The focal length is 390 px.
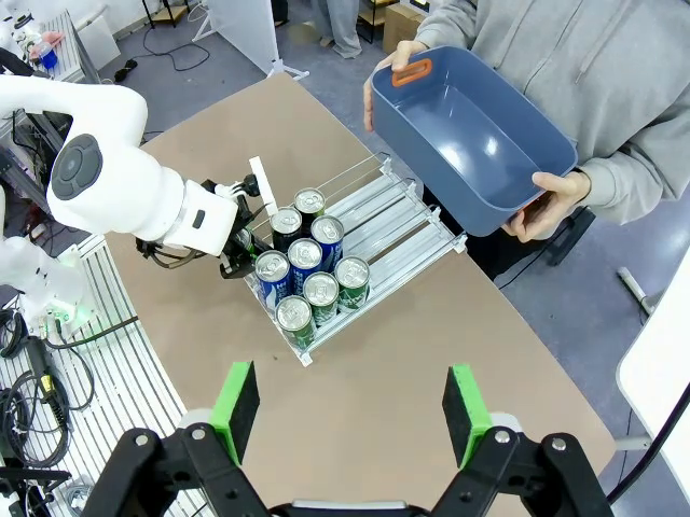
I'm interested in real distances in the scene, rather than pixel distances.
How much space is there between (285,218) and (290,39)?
88.55 inches

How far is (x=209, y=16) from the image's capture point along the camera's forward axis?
2170mm

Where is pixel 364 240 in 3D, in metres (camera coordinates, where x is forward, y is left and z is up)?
(0.736, -0.040, 0.051)

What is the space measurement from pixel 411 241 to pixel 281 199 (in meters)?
0.27

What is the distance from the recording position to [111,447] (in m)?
0.69

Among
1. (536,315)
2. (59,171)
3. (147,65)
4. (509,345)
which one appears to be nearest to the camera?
(59,171)

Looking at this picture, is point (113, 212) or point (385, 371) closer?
point (113, 212)

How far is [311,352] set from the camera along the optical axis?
0.66 m

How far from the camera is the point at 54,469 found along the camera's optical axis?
0.65m

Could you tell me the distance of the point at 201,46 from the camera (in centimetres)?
227.8

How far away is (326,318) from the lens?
24.81 inches

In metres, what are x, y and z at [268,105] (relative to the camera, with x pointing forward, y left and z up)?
(0.888, 0.185, 0.401)

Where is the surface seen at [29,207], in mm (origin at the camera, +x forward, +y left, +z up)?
(1725, 1844, 354)

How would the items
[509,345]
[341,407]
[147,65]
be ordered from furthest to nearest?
[147,65] > [509,345] > [341,407]

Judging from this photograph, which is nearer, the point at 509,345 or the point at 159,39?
the point at 509,345

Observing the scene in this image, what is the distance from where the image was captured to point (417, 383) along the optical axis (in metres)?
0.64

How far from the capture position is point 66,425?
68.7 cm

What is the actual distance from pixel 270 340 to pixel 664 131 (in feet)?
2.40

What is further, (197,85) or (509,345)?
(197,85)

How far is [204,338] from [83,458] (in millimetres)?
465

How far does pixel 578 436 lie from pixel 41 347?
3.985ft

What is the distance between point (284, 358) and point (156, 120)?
6.445 ft

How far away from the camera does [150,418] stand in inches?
28.47
